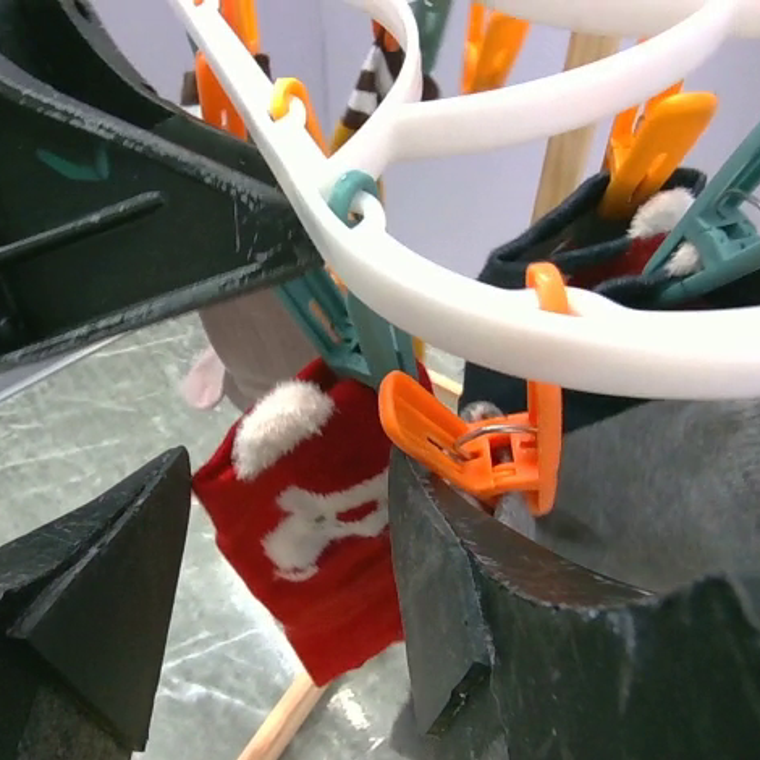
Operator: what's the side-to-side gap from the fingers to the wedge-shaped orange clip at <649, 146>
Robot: 0.09 metres right or so.
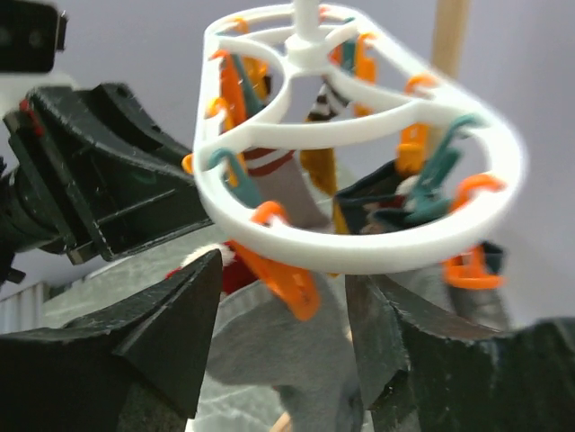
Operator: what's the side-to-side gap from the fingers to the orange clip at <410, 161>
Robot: 0.07 metres right or so.
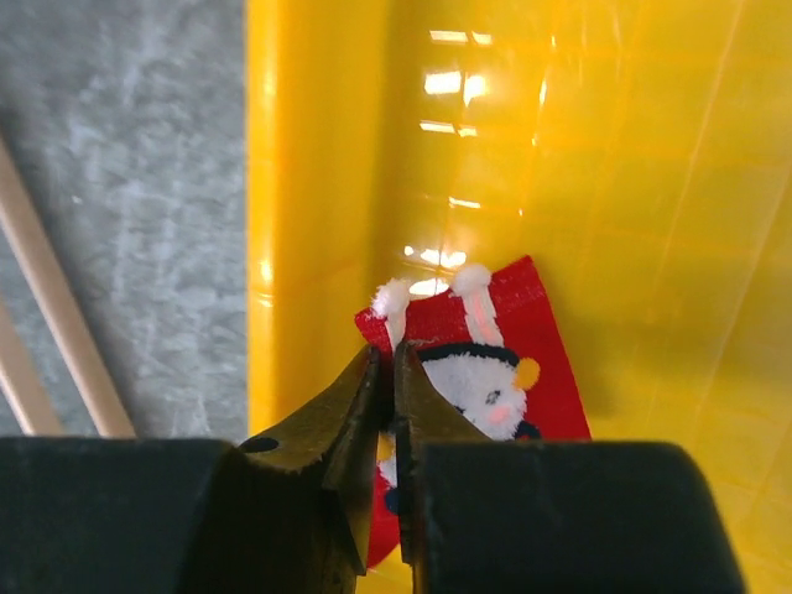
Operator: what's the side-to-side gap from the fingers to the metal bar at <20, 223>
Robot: 0.21 metres left or so.
